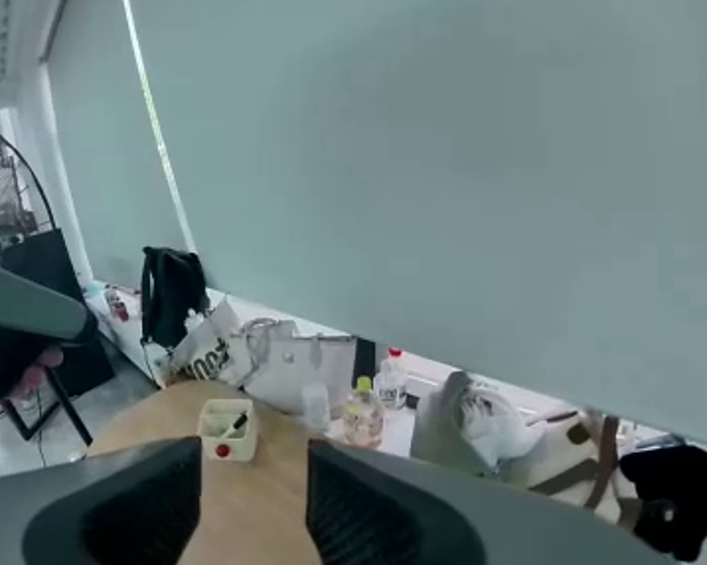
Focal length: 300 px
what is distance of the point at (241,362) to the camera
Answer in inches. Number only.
33.2
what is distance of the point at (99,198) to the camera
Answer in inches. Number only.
63.3
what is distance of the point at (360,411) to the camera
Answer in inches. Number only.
27.2
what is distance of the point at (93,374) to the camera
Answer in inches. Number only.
55.8
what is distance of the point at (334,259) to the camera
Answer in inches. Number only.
30.9
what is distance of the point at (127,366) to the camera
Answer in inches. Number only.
65.4
